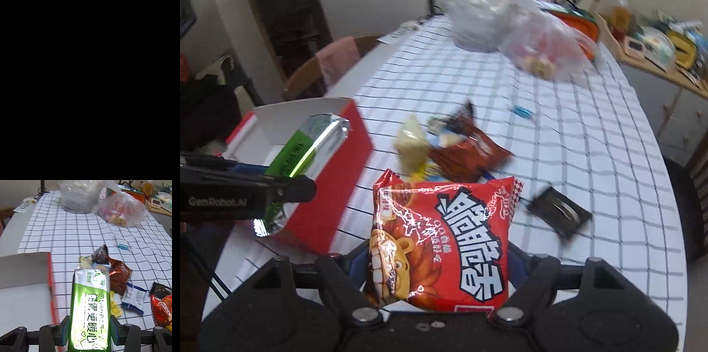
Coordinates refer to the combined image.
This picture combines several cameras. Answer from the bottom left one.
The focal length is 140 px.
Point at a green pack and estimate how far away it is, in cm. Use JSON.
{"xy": [89, 310], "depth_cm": 13.6}
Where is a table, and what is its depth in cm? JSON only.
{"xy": [72, 235], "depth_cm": 50.8}
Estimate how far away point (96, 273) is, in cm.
15.9
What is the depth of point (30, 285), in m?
0.358
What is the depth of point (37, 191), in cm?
78.5
